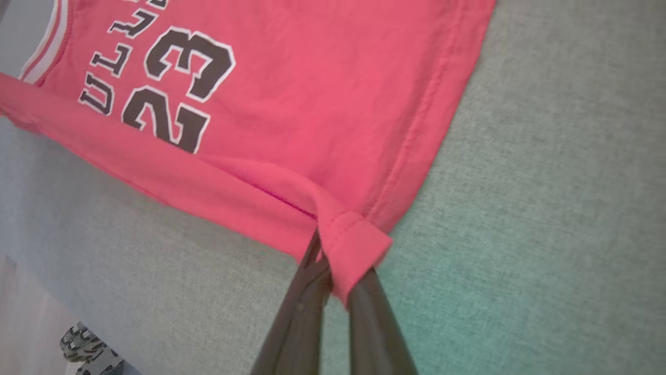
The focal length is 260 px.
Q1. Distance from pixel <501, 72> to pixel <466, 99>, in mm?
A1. 20 millimetres.

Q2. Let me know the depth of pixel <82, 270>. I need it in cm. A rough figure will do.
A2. 21 centimetres.

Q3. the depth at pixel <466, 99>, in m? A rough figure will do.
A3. 0.12 metres.

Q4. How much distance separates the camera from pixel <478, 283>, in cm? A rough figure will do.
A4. 12 centimetres.

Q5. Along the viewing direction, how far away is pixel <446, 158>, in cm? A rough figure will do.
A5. 12 centimetres.

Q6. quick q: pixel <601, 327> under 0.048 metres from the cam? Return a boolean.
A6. False

